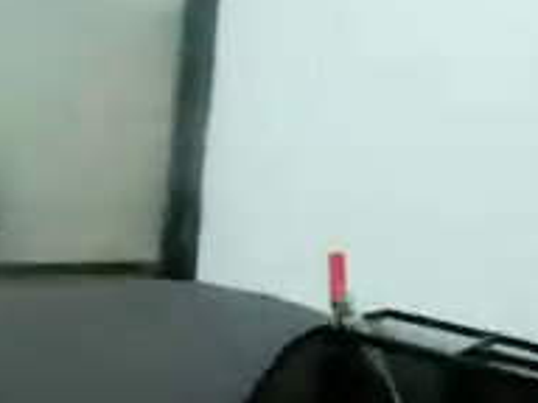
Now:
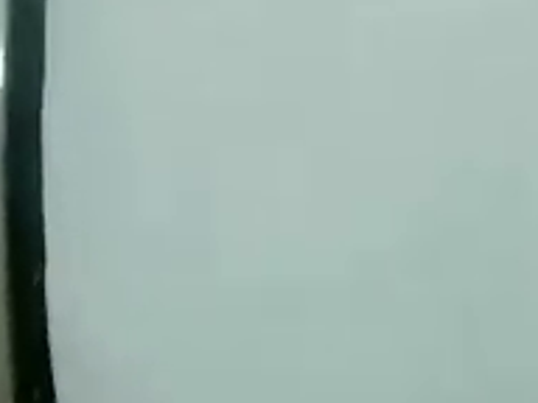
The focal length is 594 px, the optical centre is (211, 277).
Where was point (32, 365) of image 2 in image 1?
[183, 209]
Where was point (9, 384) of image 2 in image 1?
[164, 214]
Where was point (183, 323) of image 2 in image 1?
[331, 178]
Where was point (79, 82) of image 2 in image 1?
out of view
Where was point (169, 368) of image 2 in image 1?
[313, 214]
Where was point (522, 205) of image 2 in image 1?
out of view
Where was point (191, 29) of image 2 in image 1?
out of view
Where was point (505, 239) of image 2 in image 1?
out of view
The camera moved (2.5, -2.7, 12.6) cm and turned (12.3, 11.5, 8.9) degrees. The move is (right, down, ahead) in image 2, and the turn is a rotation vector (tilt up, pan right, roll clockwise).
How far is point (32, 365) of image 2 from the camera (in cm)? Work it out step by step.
In image 1: (183, 209)
Lens distortion: too large to triangulate
Depth ≈ 87.1 cm
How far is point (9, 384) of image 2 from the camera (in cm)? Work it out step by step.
In image 1: (164, 214)
Lens distortion: too large to triangulate
Depth ≈ 86.9 cm
